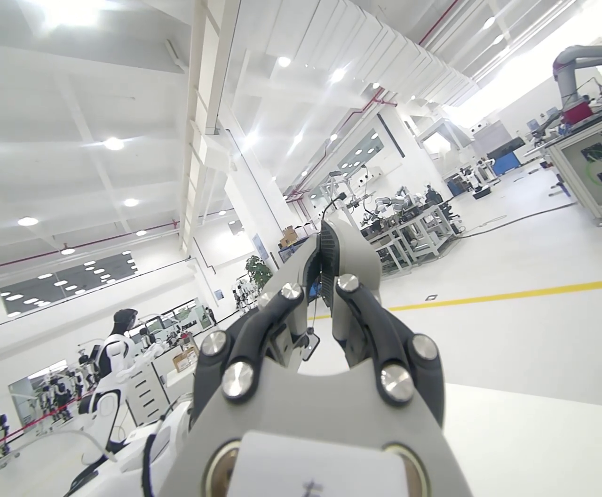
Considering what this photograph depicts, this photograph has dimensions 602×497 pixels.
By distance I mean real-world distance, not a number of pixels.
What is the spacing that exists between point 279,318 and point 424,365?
0.048 metres

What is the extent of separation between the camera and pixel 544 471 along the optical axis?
287 millimetres

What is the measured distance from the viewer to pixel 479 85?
561.8 centimetres

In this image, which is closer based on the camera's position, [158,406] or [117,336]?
[117,336]

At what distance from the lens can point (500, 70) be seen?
17.503 ft

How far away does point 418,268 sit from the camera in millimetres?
3655

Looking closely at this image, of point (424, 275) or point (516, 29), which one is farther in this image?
point (516, 29)

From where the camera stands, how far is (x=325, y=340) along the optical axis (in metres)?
2.867

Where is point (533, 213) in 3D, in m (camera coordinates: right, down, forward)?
(3.278, -0.292, 3.202)

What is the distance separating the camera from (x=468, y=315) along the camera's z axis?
1.828 meters

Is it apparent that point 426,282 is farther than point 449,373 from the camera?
Yes

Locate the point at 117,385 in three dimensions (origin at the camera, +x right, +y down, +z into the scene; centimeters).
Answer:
(-193.0, 146.7, 200.5)

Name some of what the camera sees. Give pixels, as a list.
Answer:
- strap (334,200)

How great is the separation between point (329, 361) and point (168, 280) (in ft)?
19.190

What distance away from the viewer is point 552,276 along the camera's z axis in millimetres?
1733

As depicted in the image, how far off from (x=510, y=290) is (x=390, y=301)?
137.4cm

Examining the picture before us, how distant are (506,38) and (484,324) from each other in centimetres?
714.6

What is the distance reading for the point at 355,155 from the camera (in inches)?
263.78
